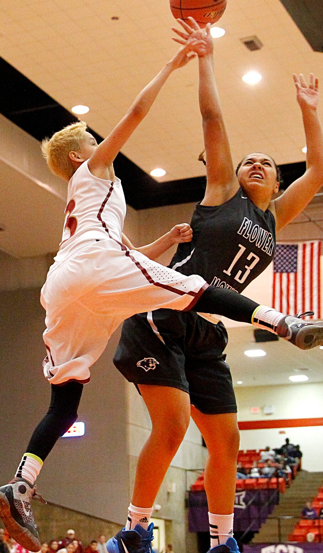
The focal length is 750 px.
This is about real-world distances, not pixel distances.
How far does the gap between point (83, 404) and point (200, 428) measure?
14662mm

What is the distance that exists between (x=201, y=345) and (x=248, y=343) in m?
14.0

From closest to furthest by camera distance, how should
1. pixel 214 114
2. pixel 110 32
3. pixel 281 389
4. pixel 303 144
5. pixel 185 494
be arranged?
pixel 214 114 → pixel 110 32 → pixel 303 144 → pixel 185 494 → pixel 281 389

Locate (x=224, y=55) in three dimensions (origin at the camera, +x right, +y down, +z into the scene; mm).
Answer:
(1016, -3566, 12090)

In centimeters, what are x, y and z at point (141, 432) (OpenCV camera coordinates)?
(-48, 376, 1795)

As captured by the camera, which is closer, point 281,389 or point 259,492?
point 259,492

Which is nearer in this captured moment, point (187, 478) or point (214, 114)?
point (214, 114)

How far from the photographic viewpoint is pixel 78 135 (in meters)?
3.66

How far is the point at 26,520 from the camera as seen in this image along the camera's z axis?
2.90 m

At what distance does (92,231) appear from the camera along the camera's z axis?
318cm

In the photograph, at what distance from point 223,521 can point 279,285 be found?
35.2 ft

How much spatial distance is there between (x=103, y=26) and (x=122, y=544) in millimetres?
9359

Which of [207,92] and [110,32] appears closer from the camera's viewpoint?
[207,92]

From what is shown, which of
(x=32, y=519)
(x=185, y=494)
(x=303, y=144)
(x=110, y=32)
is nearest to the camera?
(x=32, y=519)

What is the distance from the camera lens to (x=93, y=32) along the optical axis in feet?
37.6

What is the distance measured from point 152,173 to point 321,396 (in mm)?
11580

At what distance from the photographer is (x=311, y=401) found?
24.7 m

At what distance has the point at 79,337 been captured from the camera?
316cm

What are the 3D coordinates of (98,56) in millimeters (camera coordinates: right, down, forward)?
(-1016, -3523, 12071)

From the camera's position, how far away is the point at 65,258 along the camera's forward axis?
124 inches

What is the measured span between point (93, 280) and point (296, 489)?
1877 cm

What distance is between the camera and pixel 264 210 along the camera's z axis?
379 cm

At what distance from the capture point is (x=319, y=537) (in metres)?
14.5
